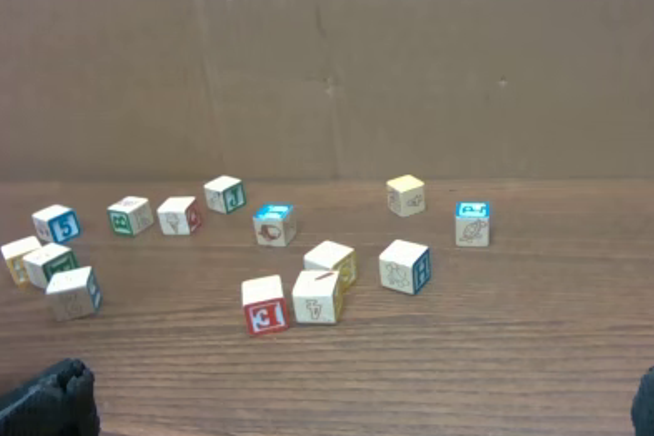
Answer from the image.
For the pale wooden cube seen at (x=406, y=255) to get to the hammer-print cube seen at (x=55, y=220), it must be dragged across the image to the left.
To place the pale wooden cube seen at (x=406, y=255) at the white cube seen at (x=273, y=218), the robot would have to move it horizontally to the left in the image.
